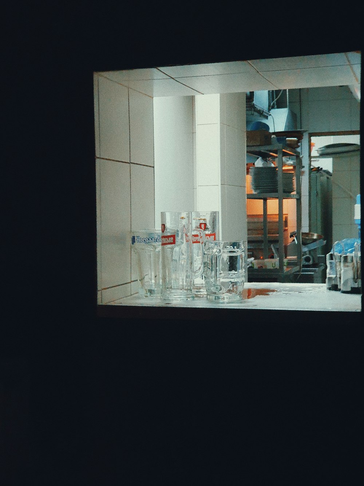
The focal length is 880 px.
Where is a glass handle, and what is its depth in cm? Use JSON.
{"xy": [201, 263], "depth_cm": 208.8}
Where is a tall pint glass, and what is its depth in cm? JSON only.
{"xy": [178, 256], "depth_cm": 201.9}
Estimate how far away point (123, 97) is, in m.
2.125
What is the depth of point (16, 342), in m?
2.005
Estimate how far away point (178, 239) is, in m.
2.017
